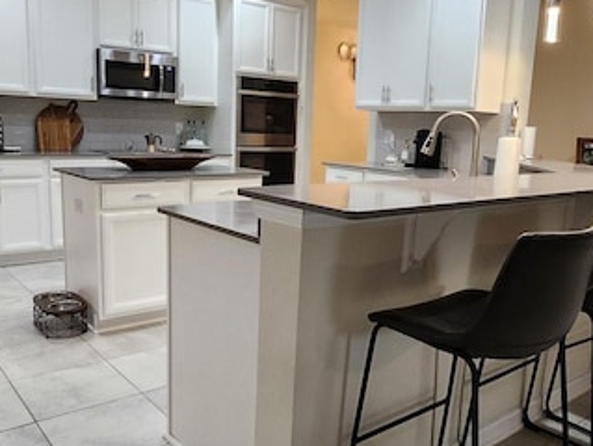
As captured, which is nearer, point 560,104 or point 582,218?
point 582,218

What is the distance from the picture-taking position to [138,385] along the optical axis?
2.72 metres

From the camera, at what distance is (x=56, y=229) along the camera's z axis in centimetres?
485

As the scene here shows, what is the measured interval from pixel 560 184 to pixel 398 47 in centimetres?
304

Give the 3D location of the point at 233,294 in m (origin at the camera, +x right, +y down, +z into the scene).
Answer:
(-0.20, 0.23, 1.81)

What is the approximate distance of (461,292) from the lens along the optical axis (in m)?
1.79

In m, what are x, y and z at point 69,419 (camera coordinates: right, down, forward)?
(-0.94, 0.82, 2.40)

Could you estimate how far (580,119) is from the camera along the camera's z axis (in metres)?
5.62

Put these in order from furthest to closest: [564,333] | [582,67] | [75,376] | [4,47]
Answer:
[582,67], [4,47], [75,376], [564,333]

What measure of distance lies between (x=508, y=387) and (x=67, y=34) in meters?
4.47

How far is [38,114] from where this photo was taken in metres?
5.22

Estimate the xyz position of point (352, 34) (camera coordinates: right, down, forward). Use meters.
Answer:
(0.79, -2.61, 7.91)

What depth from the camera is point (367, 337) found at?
1722 mm

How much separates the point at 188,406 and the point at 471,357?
1.15 m

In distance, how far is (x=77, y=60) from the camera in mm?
5030

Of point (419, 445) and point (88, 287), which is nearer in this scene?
point (419, 445)

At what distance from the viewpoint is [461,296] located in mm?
1767

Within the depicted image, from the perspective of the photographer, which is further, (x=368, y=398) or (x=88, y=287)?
(x=88, y=287)

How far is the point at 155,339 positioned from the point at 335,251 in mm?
2035

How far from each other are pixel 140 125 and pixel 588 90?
14.7ft

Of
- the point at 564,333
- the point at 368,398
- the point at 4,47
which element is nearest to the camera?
the point at 564,333

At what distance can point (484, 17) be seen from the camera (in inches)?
161

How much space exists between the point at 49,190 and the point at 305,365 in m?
3.89
